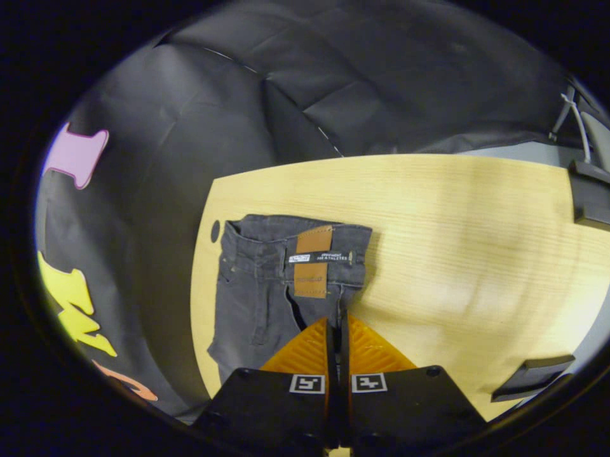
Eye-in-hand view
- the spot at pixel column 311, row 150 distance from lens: 73.4 cm
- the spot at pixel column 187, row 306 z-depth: 53.3 cm
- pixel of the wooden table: column 469, row 242
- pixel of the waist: column 284, row 254
